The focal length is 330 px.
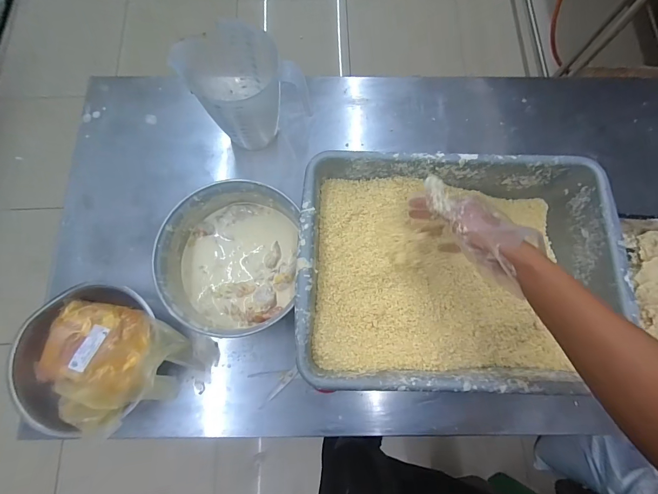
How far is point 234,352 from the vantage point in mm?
578

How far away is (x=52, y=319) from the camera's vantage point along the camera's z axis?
1.822 feet

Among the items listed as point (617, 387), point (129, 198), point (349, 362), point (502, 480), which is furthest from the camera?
point (502, 480)

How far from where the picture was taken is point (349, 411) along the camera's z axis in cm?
56.0

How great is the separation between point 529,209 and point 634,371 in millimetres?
374

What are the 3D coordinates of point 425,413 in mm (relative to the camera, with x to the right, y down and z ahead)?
(163, 279, 559)

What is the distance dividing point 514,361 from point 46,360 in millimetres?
734

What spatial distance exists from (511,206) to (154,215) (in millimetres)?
663

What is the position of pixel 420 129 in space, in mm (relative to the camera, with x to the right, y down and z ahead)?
(186, -238, 679)

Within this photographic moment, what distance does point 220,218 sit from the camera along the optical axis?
1.881 feet

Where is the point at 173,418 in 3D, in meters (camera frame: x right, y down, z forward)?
(-0.257, 0.281, 0.548)

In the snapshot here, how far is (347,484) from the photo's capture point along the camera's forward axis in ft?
1.970

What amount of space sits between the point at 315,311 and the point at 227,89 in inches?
17.97

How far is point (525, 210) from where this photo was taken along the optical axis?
1.992 feet

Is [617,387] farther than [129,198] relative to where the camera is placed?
No

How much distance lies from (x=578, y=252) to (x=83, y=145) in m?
0.915

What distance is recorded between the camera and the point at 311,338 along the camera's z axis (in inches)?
18.32

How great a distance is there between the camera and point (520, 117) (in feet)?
2.309

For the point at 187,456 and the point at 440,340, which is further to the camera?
the point at 187,456

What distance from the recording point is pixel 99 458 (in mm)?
1315

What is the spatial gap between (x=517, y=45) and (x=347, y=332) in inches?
79.79

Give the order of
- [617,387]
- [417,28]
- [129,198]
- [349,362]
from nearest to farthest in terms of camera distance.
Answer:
[617,387] → [349,362] → [129,198] → [417,28]
